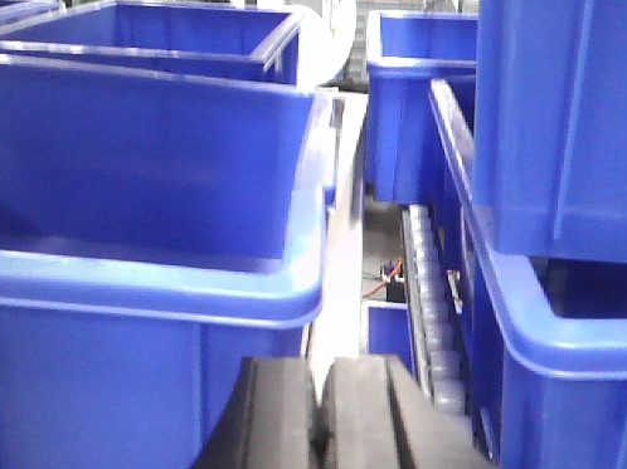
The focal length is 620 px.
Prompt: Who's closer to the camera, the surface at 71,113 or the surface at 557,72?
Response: the surface at 557,72

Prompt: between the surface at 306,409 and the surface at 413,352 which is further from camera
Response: the surface at 413,352

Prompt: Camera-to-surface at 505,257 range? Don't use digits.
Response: eleven inches

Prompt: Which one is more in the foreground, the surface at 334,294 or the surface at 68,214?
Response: the surface at 334,294

